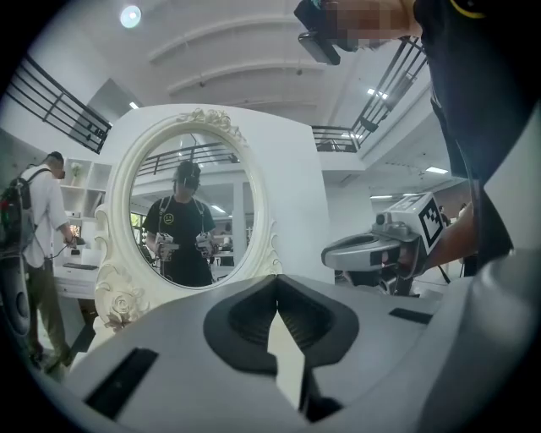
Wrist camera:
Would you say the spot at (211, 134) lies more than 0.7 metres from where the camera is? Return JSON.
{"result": false}
